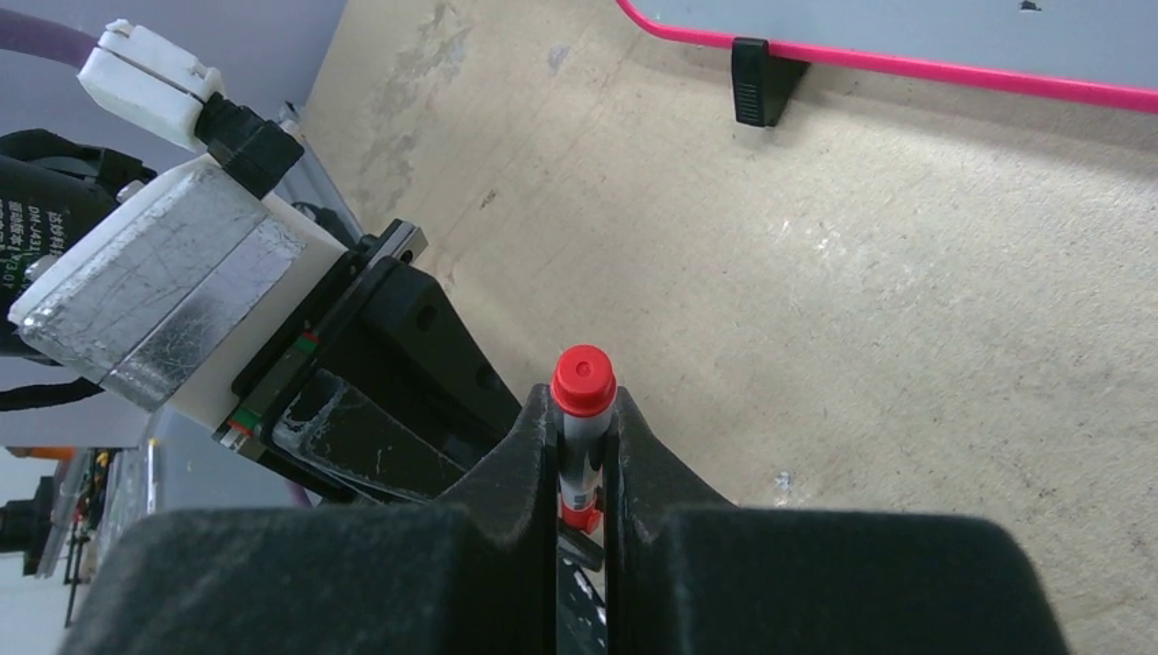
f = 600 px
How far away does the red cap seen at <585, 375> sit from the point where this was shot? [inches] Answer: 4.0 inches
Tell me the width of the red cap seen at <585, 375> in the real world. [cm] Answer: 1.1 centimetres
